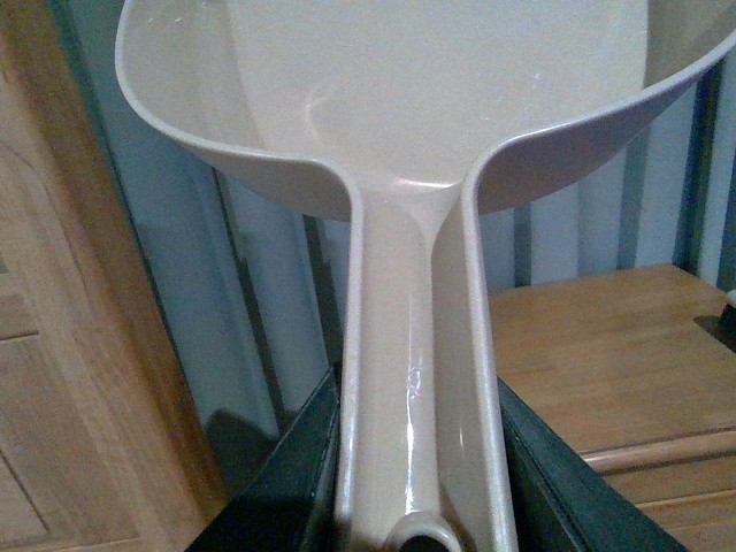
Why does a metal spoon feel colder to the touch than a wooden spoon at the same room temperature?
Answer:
Metal conducts heat away from the hand more quickly than wood does.
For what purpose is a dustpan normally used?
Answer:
Collecting swept dirt and debris.
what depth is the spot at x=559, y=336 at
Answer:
67.2 cm
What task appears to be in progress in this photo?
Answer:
A gripper appears to be holding or moving a cream-coloured, dustpan-like object.
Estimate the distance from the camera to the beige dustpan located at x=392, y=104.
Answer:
18.6 cm
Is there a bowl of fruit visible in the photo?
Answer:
No, there is not.
